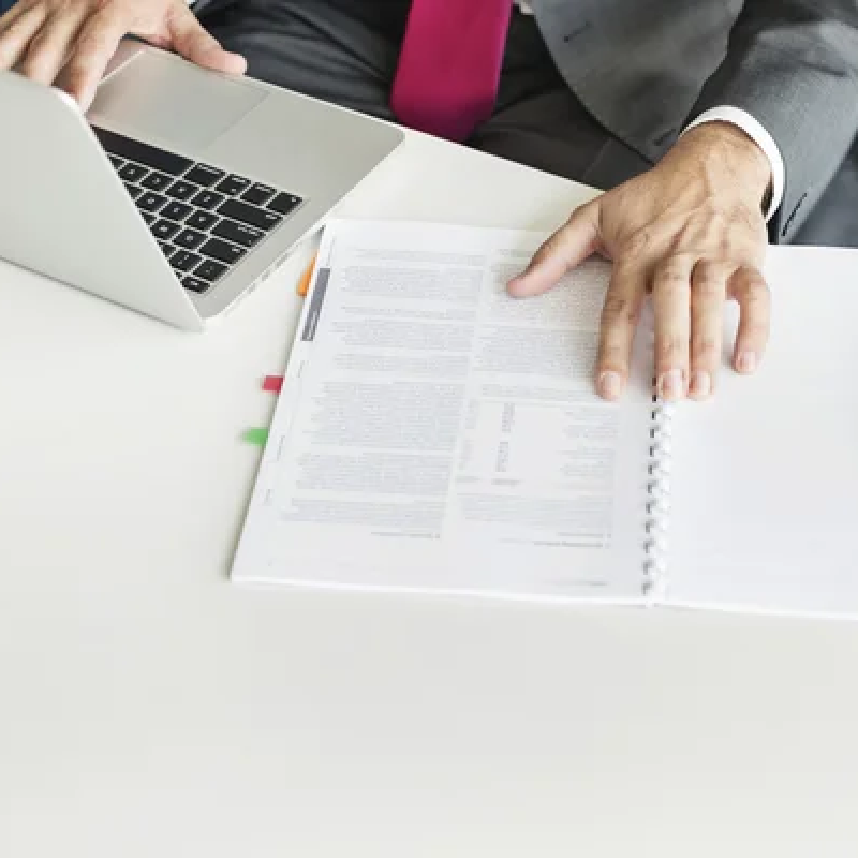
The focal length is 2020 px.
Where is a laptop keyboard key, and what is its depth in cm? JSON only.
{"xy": [142, 153], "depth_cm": 126.7}
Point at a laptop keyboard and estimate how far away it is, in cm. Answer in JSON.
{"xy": [196, 209], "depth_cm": 122.9}
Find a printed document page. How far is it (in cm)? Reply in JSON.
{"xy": [451, 427], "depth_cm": 110.8}
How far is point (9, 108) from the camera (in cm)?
106.4
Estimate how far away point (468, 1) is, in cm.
148.4
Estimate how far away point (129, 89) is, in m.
1.329
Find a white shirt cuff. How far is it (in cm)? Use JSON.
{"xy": [758, 140], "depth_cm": 128.7}
